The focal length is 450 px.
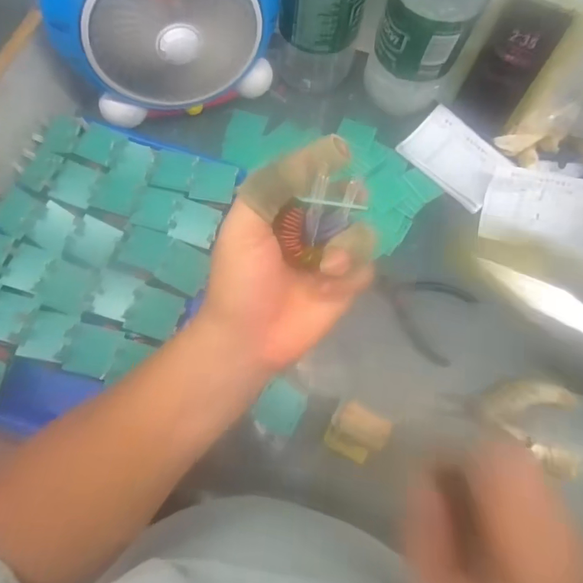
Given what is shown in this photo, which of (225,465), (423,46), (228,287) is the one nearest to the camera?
(228,287)

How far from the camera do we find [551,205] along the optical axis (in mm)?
527

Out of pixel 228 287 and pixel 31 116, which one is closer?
pixel 228 287

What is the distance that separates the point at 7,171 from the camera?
18.43 inches

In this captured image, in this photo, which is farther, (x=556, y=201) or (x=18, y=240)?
(x=556, y=201)

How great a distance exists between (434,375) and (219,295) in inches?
12.70

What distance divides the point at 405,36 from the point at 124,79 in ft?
1.024

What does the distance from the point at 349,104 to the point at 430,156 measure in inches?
5.49

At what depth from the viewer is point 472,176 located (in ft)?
1.831

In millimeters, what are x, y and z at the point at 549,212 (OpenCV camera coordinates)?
(311, -100, 530)

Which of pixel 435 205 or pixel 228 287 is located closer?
pixel 228 287

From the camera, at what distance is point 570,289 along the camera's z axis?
530 millimetres

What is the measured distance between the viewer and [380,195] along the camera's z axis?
531 millimetres

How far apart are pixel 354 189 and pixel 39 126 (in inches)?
17.15

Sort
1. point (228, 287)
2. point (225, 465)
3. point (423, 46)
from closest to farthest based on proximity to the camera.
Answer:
point (228, 287) < point (423, 46) < point (225, 465)

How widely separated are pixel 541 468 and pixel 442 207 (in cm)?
29.0

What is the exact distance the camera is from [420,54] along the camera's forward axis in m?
0.456

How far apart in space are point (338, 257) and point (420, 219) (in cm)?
32.4

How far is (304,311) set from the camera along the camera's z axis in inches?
10.79

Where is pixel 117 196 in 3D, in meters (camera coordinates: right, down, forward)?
(-0.188, -0.107, 0.477)

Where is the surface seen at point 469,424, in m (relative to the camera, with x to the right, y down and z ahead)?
(0.184, 0.129, 0.488)

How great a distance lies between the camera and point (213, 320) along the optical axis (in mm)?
261

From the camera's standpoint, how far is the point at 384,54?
0.489 m
